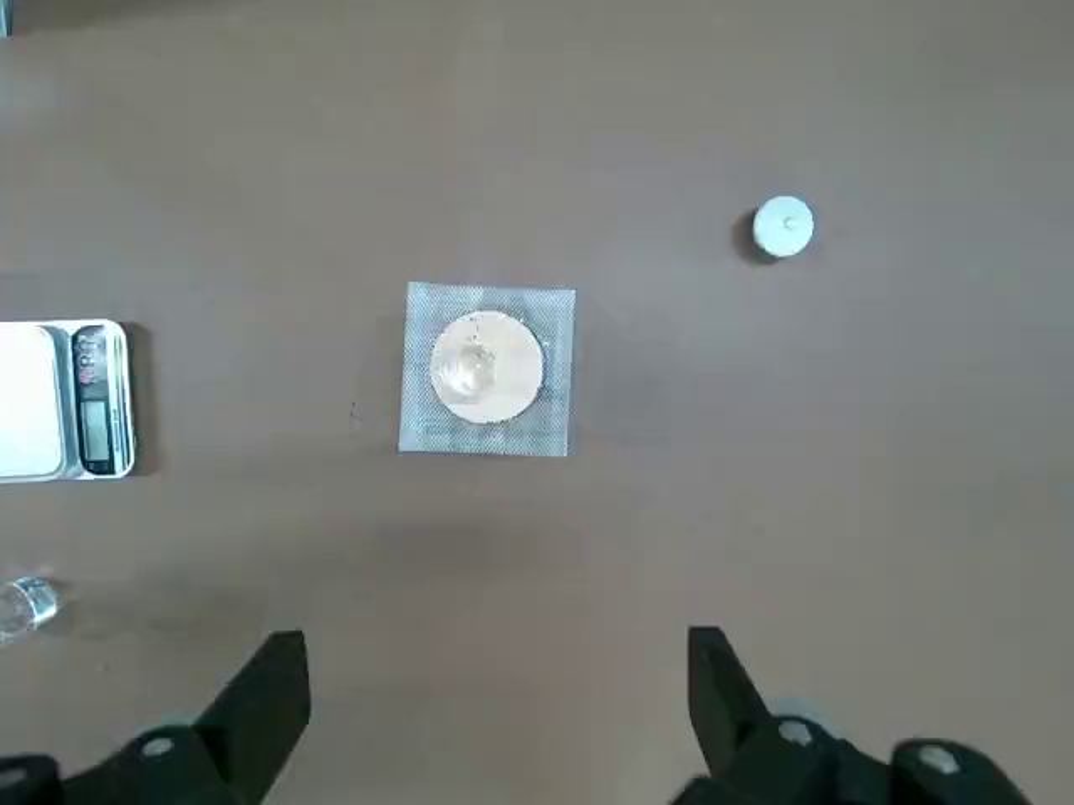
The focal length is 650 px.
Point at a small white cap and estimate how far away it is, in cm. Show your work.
Pixel: (781, 222)
Edge pixels: (783, 197), (783, 257)
Size in pixels = 257 - 197 = 60 px
True size ≈ 5.2 cm
Depth = focal length * true size / size in pixels = 650 * 5.2 / 60 = 56.3 cm
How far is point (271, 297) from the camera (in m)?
0.607
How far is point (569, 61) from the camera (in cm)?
58.5
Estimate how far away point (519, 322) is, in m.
0.479
